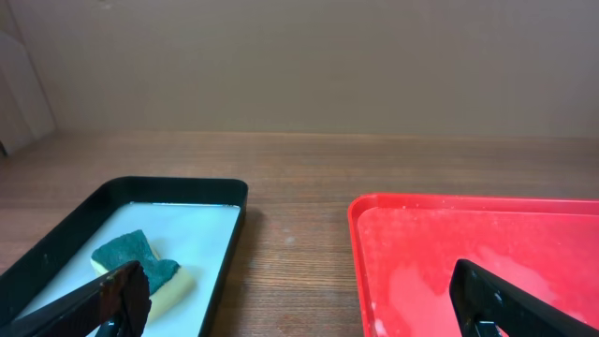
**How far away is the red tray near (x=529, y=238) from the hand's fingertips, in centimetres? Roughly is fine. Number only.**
37

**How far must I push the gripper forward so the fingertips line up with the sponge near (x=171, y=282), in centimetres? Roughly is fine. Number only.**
12

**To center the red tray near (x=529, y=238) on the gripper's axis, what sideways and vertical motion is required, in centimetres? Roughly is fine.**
right by 27, down by 15

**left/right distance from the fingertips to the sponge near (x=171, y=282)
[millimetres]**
left by 113

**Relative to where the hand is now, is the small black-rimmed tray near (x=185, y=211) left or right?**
left

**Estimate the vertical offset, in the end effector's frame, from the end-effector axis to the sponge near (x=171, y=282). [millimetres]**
down by 134

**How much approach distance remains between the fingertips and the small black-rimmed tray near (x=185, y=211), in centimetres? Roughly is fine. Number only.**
26

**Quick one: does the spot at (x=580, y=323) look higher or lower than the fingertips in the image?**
lower

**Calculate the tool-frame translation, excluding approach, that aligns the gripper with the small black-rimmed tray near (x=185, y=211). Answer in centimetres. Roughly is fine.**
left by 15, down by 15

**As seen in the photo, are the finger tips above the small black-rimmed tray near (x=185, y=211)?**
no

